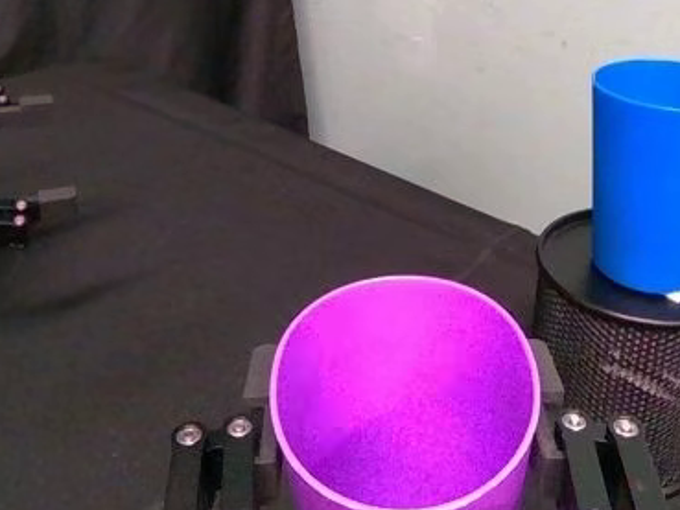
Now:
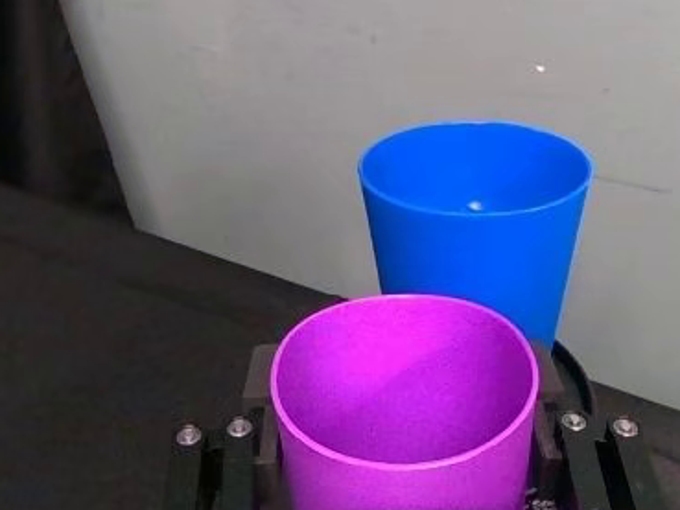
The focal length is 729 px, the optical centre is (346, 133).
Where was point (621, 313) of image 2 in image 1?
out of view
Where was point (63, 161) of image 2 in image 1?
[267, 120]
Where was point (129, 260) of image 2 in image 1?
[348, 177]
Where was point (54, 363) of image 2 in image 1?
[293, 233]
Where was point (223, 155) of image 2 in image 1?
[405, 135]
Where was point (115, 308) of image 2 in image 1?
[338, 206]
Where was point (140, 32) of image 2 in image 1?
[353, 18]
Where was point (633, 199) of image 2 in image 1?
out of view
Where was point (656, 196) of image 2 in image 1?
out of view
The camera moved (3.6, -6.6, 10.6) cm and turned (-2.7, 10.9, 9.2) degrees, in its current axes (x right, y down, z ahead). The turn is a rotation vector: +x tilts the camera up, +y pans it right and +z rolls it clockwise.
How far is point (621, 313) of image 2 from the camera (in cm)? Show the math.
In image 1: out of view, so can't triangulate
Depth by eye: about 64.3 cm
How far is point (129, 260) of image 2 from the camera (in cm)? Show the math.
In image 1: (348, 177)
Lens distortion: small
Without the rotation = (348, 177) rotated by (2.7, -10.9, -9.2) degrees = (213, 153)
Shift in y = 153 - 260 = -107 px
Pixels from centre = 153 - 133 = 20 px
Depth = (focal length * move down - pixels from centre * move ahead) / shift = (729 * (-6.6) - 20 * 10.6) / (-107) = (-4811.4 - 212) / (-107) = -5023.4 / (-107) = 46.9 cm
